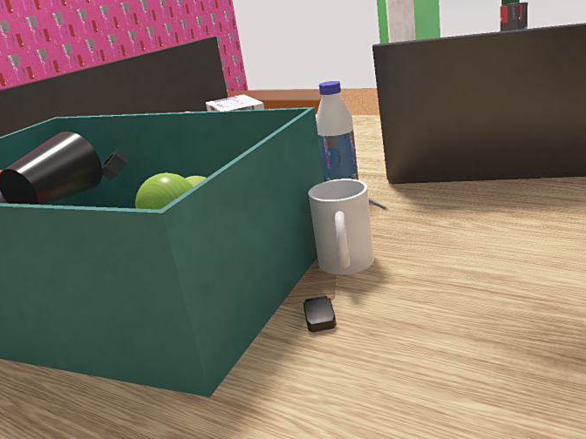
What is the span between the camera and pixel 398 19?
2.066m

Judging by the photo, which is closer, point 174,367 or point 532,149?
point 174,367

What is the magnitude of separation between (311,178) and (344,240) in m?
0.109

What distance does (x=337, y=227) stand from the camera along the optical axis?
58.5 cm

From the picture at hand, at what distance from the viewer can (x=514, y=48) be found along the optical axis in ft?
2.353

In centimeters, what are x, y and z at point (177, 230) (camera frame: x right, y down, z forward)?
(-8.7, 0.8, 43.3)

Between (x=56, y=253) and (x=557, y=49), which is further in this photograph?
(x=557, y=49)

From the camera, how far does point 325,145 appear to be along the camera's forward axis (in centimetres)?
80.8

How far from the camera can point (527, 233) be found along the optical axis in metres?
0.666

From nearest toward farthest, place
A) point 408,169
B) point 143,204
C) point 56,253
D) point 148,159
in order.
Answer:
1. point 56,253
2. point 143,204
3. point 148,159
4. point 408,169

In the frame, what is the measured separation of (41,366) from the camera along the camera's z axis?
56.3 cm

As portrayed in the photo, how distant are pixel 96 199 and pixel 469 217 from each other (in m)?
0.535

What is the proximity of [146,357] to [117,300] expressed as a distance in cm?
5.7

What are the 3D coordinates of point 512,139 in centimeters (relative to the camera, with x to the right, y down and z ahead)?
(30.7, -11.2, 78.6)

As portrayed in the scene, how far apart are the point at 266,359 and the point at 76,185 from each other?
1.055 feet

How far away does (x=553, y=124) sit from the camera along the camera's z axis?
761 millimetres

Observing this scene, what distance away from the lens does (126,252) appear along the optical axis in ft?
1.470
